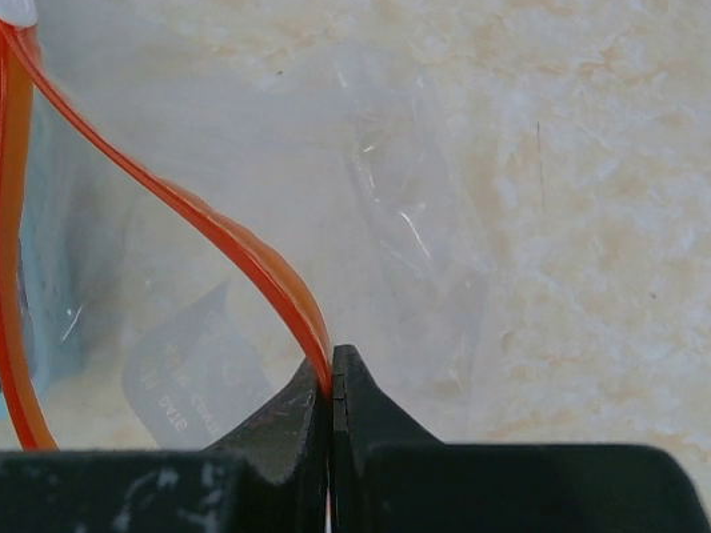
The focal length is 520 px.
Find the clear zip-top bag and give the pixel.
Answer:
[322,161]

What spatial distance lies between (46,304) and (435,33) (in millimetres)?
321

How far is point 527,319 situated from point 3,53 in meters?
0.327

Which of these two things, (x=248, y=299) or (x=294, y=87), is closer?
(x=248, y=299)

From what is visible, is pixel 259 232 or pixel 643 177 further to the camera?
pixel 643 177

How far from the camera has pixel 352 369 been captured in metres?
0.121

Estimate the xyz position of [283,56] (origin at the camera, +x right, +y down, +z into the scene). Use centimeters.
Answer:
(-4.9, -14.4, 36.2)

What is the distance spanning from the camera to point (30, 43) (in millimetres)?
123

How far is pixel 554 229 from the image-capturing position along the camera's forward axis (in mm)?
380

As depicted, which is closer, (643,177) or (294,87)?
(294,87)

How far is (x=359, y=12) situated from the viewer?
14.95 inches

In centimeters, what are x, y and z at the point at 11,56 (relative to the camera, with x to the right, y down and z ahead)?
(-8.1, -4.9, 12.2)

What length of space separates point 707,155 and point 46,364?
0.499m

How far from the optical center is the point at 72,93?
1.078ft

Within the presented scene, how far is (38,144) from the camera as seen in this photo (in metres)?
0.313

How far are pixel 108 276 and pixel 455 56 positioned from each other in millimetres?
285

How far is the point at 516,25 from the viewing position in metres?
0.405

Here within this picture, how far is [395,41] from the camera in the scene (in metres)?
0.381
